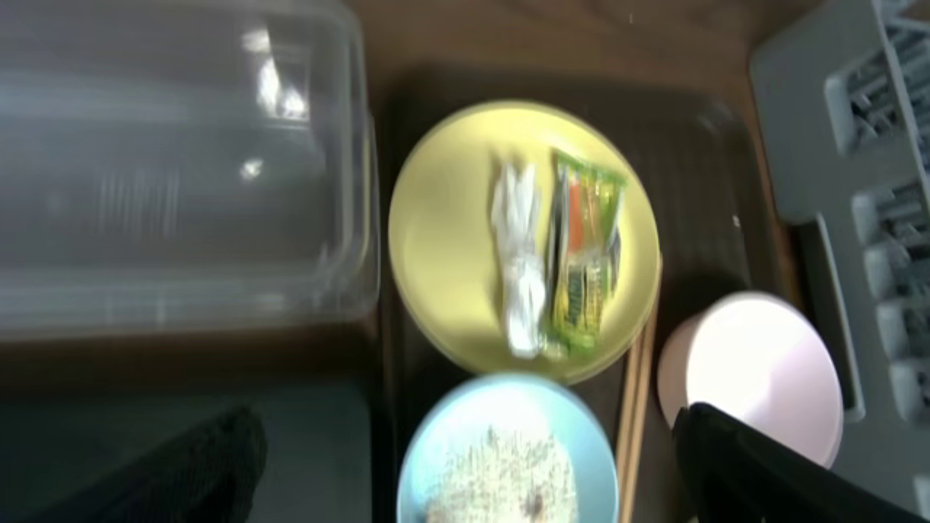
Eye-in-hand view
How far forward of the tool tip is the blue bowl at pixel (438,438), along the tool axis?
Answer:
5.0 inches.
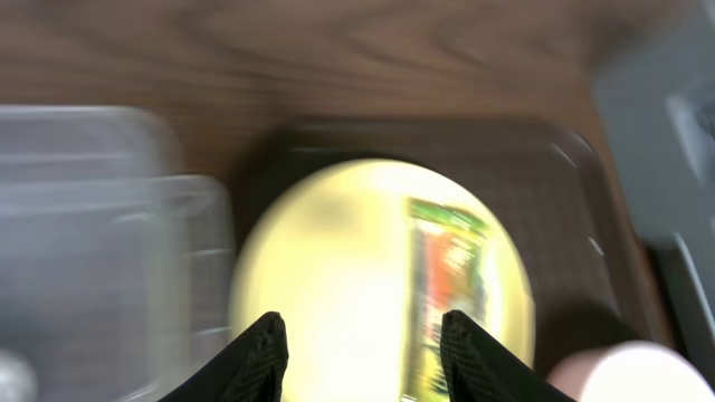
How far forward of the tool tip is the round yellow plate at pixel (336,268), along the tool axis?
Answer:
4.8 inches.
